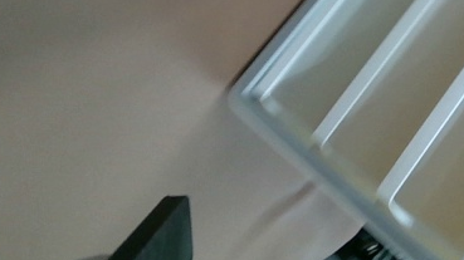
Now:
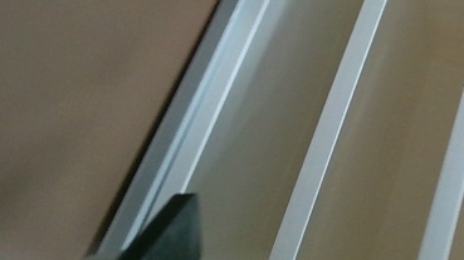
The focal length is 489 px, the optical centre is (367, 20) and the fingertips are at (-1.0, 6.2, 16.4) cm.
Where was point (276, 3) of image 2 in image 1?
out of view
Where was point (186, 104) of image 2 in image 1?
[302, 16]
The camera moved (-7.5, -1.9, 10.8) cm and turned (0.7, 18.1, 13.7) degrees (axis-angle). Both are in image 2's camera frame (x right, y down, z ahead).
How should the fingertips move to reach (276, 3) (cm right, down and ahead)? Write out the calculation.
Match in image 1: out of view, so can't triangulate
Estimated depth ~ 29.5 cm
Right of the camera = (x - centre x) * depth / focal length = (276 - 367) * 29.5 / 489 = -5.5 cm
Down from the camera = (y - centre y) * depth / focal length = (3 - 20) * 29.5 / 489 = -1.0 cm
Offset = (right, down, depth) - fingertips = (-5.5, -1.0, 29.5) - (-1.0, 6.2, 16.4) = (-4.5, -7.2, 13.1) cm
Would the fingertips close on that exact spot? no
